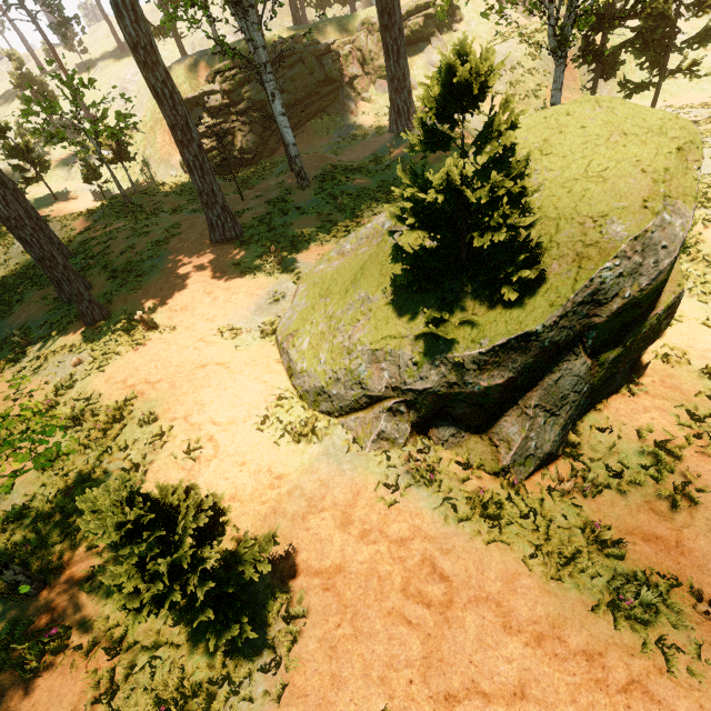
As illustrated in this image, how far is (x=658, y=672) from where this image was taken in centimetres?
484

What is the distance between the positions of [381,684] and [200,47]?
65438 millimetres

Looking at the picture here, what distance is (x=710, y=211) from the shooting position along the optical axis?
39.0 feet

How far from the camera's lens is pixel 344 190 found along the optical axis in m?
19.0

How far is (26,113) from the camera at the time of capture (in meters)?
19.4

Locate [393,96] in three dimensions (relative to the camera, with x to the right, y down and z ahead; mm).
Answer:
(2552, -17273, 23672)

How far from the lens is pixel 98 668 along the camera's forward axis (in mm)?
5824

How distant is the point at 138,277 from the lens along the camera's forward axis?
15.8 metres

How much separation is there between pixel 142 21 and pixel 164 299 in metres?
9.58

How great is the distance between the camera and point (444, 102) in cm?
542

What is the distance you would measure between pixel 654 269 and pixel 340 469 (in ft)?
22.4

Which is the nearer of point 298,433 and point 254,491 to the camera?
point 254,491

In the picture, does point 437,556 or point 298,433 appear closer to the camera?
point 437,556

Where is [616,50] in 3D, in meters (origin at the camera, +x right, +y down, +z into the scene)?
(15.49, -18.13, 21.14)

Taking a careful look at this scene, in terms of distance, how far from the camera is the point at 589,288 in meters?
5.89

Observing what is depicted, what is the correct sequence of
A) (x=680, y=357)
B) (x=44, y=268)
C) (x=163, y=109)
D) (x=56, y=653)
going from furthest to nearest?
(x=44, y=268), (x=163, y=109), (x=680, y=357), (x=56, y=653)

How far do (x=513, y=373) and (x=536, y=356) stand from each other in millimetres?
484

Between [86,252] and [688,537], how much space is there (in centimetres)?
2569

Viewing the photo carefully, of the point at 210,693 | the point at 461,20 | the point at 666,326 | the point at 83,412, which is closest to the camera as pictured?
the point at 210,693

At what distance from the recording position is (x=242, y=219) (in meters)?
19.0

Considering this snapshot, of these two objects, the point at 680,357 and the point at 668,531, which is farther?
the point at 680,357

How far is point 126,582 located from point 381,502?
168 inches

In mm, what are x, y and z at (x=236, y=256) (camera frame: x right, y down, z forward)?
(-5354, -4458, 15938)
